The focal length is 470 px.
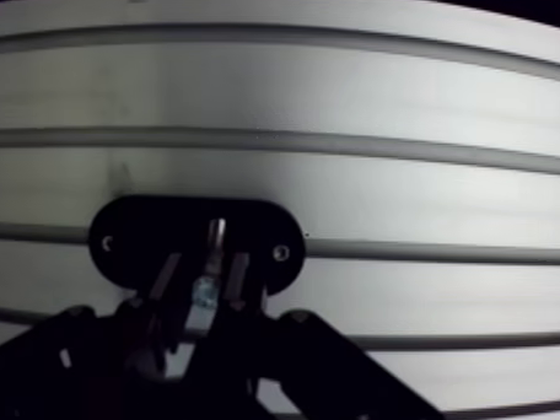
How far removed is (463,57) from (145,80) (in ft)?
0.51

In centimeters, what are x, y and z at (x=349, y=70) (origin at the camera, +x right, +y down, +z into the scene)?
(3.2, -6.4, 20.9)

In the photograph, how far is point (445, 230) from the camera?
222 mm

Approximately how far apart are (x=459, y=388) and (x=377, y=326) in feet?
0.22

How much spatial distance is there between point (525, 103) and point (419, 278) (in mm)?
105

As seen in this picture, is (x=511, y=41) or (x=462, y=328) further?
(x=462, y=328)

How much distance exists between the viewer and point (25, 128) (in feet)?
0.70

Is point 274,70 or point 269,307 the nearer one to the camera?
point 274,70

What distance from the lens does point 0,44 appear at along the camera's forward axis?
0.689ft

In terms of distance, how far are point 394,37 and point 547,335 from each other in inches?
7.48

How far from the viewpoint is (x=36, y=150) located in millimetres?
216

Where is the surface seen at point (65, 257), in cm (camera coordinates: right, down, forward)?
(-11.2, 2.4, 22.6)

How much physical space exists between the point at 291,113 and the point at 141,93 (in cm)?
7.1

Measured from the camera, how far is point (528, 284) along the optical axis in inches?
8.97

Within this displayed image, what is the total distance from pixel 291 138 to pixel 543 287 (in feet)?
0.52

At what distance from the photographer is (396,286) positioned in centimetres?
22.8

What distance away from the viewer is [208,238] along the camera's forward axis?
195mm

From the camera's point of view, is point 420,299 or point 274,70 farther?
point 420,299

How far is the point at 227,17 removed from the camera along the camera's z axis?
204mm

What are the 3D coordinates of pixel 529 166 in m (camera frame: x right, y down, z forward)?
(0.130, -0.024, 0.221)

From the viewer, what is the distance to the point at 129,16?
20.4 centimetres
